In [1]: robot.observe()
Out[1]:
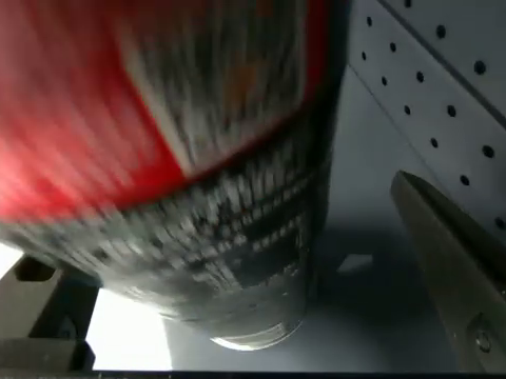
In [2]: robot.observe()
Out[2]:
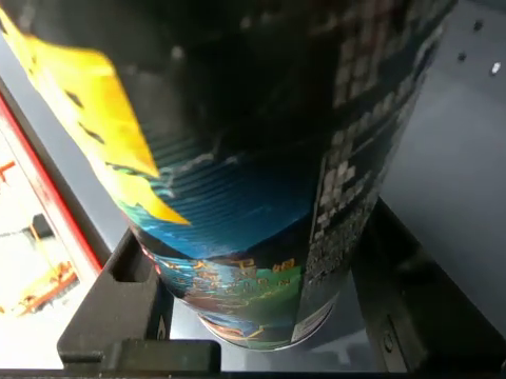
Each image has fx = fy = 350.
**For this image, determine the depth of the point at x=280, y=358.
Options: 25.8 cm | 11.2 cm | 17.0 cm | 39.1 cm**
17.0 cm

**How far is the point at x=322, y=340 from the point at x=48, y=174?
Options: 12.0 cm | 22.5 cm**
22.5 cm

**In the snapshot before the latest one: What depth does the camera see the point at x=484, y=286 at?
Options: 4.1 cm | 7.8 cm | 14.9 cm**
7.8 cm

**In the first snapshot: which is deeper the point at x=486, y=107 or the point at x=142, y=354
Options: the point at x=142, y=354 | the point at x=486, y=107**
the point at x=142, y=354

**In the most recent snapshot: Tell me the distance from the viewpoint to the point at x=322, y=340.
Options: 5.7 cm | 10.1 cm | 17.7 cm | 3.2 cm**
17.7 cm

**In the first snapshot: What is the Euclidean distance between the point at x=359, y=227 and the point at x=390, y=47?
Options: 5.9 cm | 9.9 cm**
9.9 cm

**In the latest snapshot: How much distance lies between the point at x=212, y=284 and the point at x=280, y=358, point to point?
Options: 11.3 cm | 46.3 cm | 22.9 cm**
11.3 cm

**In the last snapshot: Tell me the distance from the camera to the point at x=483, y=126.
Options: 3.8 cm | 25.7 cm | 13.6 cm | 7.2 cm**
25.7 cm

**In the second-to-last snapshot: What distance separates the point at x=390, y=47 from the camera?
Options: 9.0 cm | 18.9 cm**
18.9 cm

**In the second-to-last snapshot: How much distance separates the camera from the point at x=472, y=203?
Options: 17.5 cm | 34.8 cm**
17.5 cm

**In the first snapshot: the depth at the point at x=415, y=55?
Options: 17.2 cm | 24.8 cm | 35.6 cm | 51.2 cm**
17.2 cm

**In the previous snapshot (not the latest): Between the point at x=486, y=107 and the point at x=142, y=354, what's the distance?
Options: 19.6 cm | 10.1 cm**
19.6 cm

